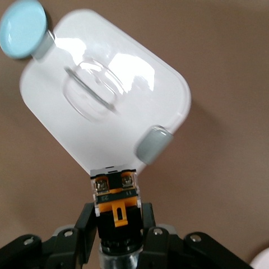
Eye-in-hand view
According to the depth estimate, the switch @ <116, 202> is 0.14 meters from the camera.
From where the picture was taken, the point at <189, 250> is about 0.10 meters away.
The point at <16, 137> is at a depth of 0.64 meters.
